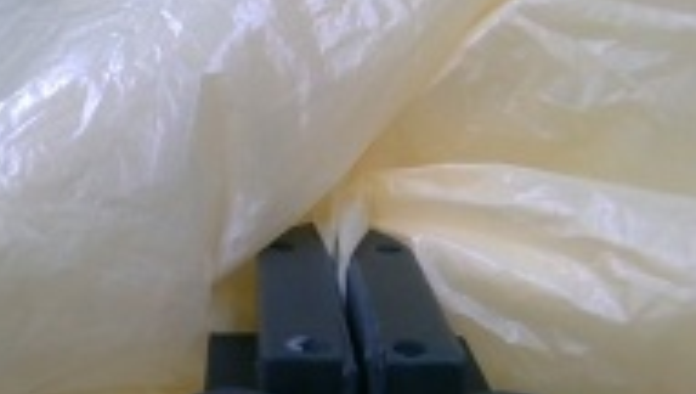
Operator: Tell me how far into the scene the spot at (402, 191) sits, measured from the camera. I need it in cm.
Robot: 13.1 centimeters.
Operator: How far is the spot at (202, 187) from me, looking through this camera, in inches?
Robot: I'd say 4.5 inches.
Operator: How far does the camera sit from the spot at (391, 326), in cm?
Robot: Close to 8.5 centimeters.
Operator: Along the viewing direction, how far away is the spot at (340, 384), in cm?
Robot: Its depth is about 8.0 centimeters.
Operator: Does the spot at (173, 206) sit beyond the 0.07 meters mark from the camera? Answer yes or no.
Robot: Yes
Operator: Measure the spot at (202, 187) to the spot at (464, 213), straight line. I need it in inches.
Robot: About 1.6 inches apart.
